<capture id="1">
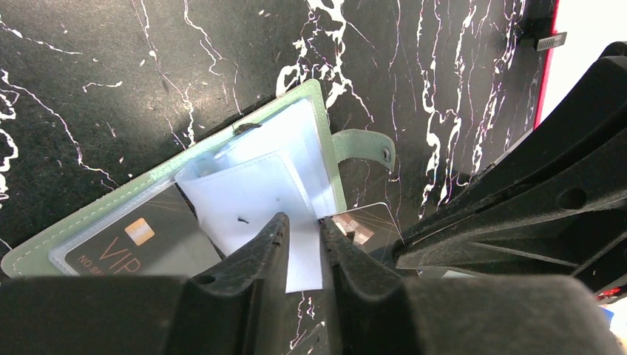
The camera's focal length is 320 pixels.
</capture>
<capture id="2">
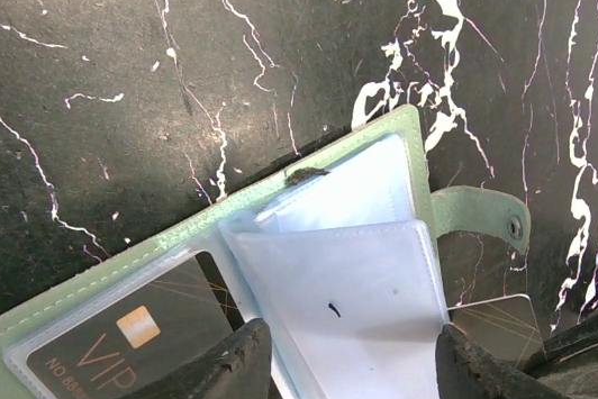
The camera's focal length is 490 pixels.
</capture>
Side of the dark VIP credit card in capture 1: left.
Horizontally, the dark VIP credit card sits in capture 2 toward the left.
